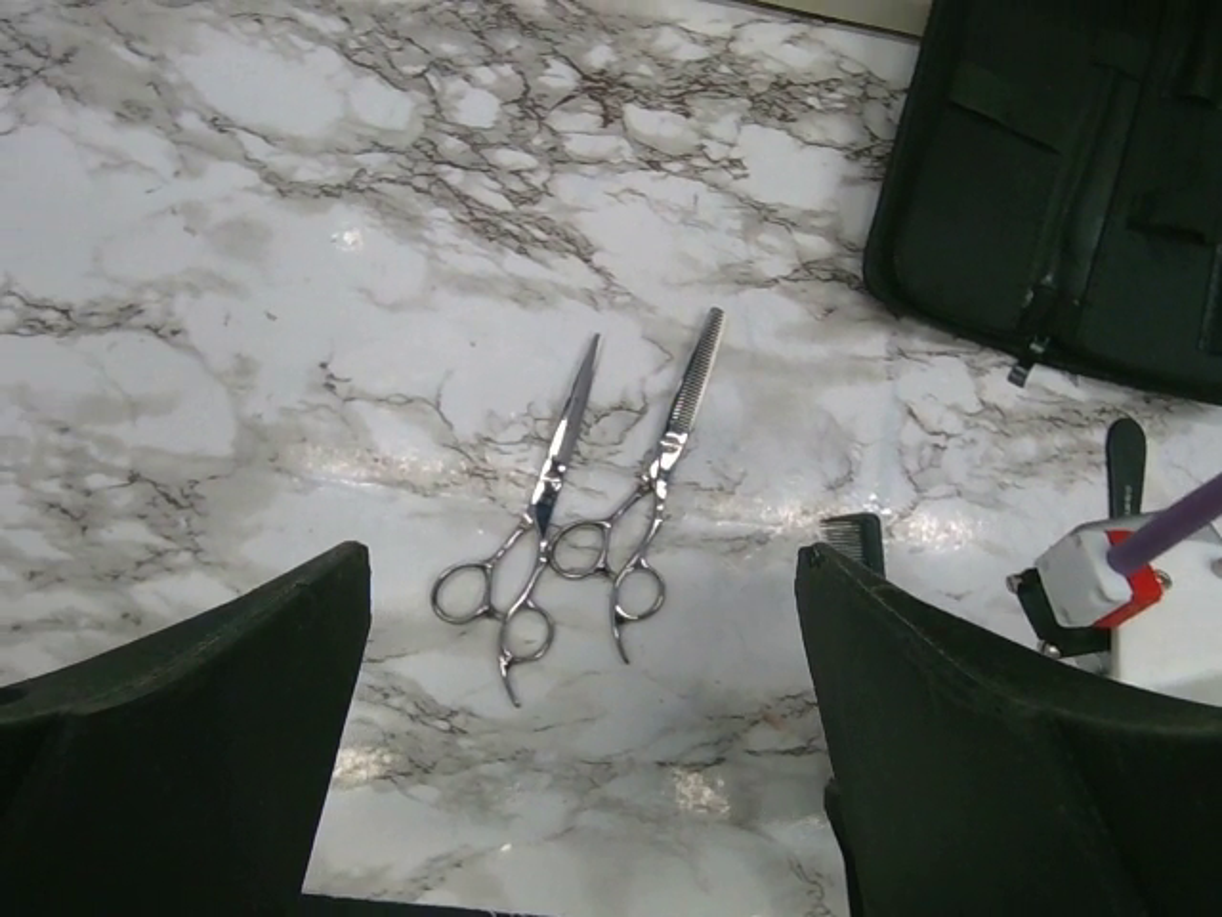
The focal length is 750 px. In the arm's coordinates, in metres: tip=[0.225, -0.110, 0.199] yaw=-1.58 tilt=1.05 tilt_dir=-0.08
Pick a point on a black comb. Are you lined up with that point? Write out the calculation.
Black comb: at (854, 533)
Spot straight below the gripper: (546, 582)
Gap right in the picture ≈ 0.144 m
Gap up in the picture ≈ 0.022 m
Picture right, in the arm's axes = (cos(yaw), sin(yaw)) = (cos(-1.58), sin(-1.58)) = (-0.009, -1.000)
Picture up, in the arm's axes = (-sin(yaw), cos(yaw)) = (1.000, -0.009)
Move = gap right × picture right + gap up × picture up = 0.144 × (-0.009, -1.000) + 0.022 × (1.000, -0.009) = (0.021, -0.144) m
Target = tip + move = (0.225, -0.110) + (0.021, -0.144) = (0.246, -0.254) m
Distance to move = √(0.021² + (-0.144)²) = 0.146 m
Lined up (within 0.02 m)? 0.146 ≥ 0.02, so no
